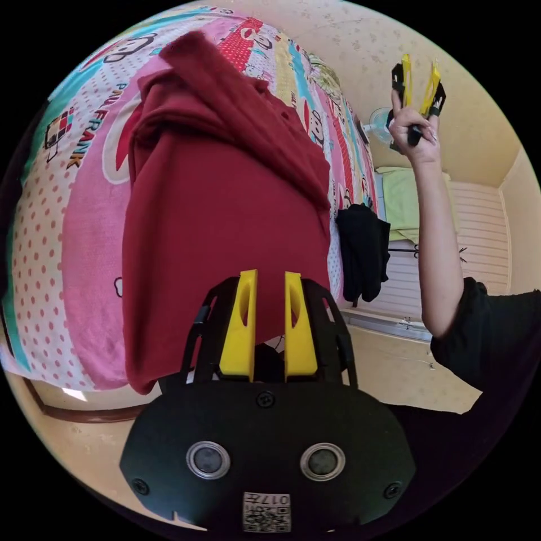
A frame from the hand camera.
Q: Estimate the camera's range to the spot at pixel (392, 349).
(A) 2.11 m
(B) 0.72 m
(C) 1.23 m
A: (C)
Q: How long would a straight line from the spot at pixel (406, 230) to the spot at pixel (395, 329) be?
(A) 2.72 m
(B) 1.29 m
A: (B)
Q: which is deeper the spot at pixel (397, 279) or the spot at pixel (366, 283)
(A) the spot at pixel (366, 283)
(B) the spot at pixel (397, 279)
A: (B)
Q: Judging by depth only, is the spot at pixel (278, 165) nearer to the viewer than the spot at pixel (395, 329)?
(A) No
(B) Yes
A: (B)
Q: What distance separates the spot at pixel (406, 230) from the camera?
(A) 0.91 m
(B) 1.60 m
(C) 0.51 m
A: (B)
Q: i need the depth for the spot at pixel (235, 205)
(A) 0.44 m
(B) 0.20 m
(C) 0.09 m
A: (B)
